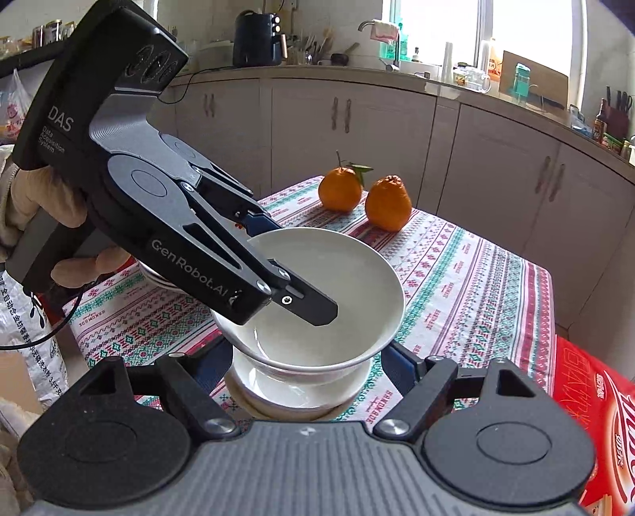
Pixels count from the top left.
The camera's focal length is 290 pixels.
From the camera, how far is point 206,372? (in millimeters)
107
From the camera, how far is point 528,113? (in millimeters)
637
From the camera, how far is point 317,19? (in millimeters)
1244
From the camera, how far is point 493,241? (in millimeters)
959
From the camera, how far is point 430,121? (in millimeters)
889
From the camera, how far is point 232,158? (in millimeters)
1543
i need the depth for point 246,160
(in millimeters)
1496
